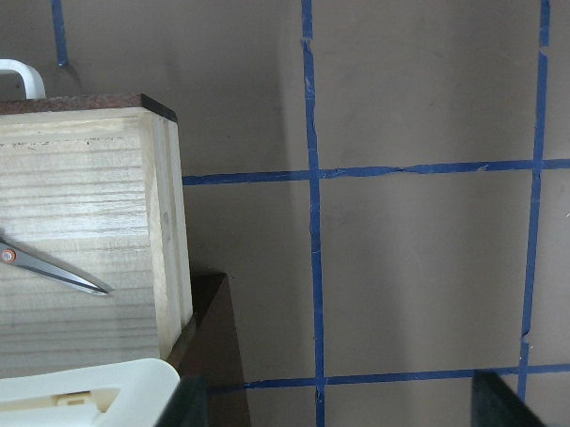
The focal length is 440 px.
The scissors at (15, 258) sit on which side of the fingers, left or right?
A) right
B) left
B
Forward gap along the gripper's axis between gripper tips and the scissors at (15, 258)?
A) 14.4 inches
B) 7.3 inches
B
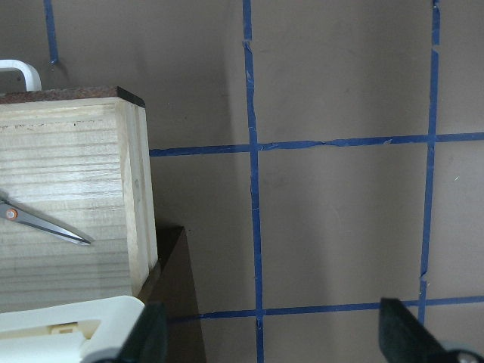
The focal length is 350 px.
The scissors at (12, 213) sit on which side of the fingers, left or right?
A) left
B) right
A
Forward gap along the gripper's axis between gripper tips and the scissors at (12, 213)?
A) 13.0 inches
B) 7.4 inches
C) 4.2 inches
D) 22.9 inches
B
